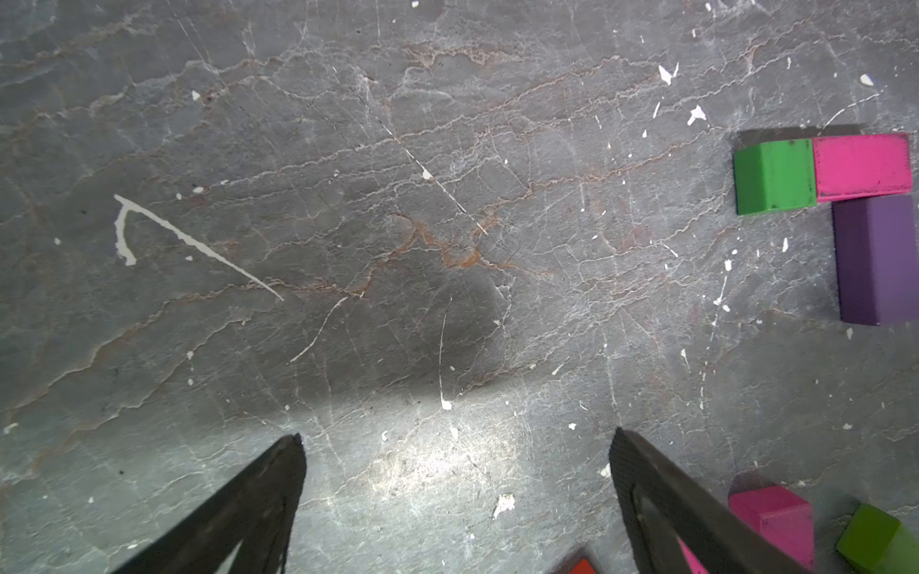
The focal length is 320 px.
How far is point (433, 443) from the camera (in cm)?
14.0
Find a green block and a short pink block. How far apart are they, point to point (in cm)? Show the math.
Green block: pixel (773, 166), depth ~ 15.1 cm
Short pink block: pixel (773, 511), depth ~ 15.1 cm
Offset across the image ~ 15.2 cm
Depth offset = 15.1 - 15.1 = 0.0 cm
Straight-line distance = sqrt(offset across the image**2 + depth offset**2) = sqrt(15.2**2 + 0.0**2) = 15.2 cm
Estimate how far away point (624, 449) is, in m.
0.090
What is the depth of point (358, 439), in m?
0.136
